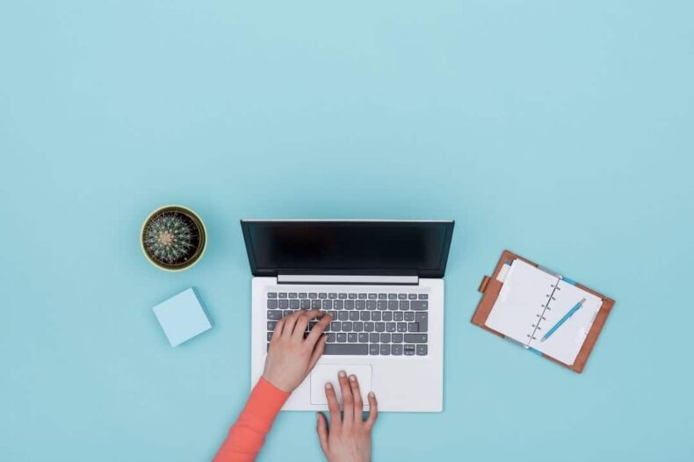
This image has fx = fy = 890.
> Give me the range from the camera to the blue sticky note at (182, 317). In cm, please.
150.1 cm
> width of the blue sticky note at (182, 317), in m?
0.089 m
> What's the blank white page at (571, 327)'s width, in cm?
8.1 cm
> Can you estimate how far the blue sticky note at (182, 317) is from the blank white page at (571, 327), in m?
0.663 m
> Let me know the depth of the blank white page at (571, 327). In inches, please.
59.6 in
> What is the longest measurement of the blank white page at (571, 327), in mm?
127 mm
